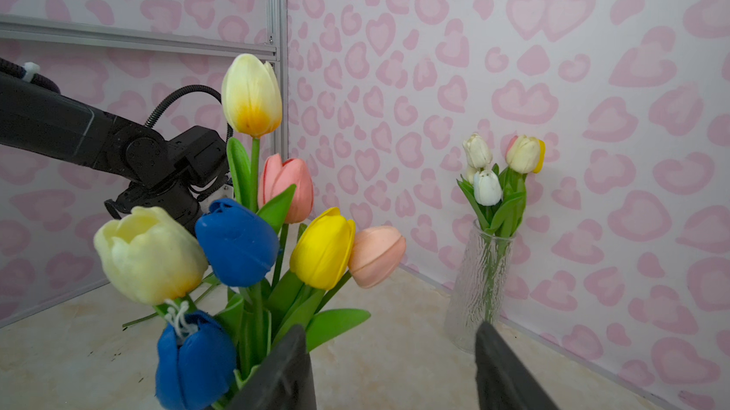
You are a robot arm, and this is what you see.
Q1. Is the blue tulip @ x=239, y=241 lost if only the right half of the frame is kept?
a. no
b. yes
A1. b.

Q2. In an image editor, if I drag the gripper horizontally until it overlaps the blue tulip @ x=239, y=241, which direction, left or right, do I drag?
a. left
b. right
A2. a.

